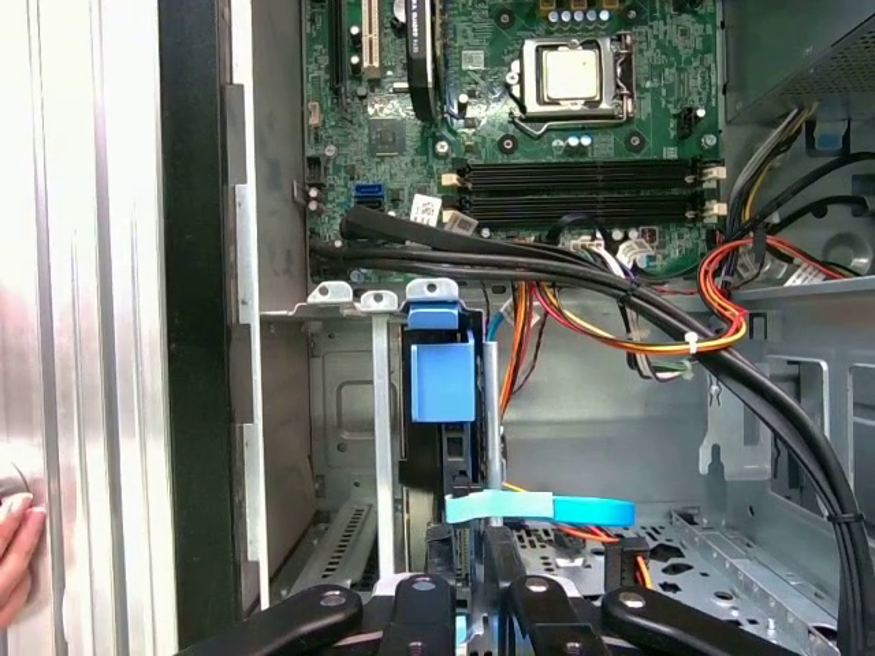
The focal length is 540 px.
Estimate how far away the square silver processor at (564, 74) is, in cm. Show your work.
Real span ≈ 3.4 cm
Edges: (542, 75), (599, 73)
Apparent span = √((599 - 542)² + (75 - 73)²) = 57 px
Distance = focal length · real span / apparent span = 540 · 3.4 / 57 = 32.2 cm
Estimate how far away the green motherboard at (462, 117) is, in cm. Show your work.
Real span ≈ 24.3 cm
Edges: (307, 120), (718, 114)
Apparent span = √((718 - 307)² + (120 - 114)²) = 411 px
Distance = focal length · real span / apparent span = 540 · 24.3 / 411 = 31.9 cm
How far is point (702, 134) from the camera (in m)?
0.317
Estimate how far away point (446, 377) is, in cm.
18.1
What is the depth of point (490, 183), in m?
0.314
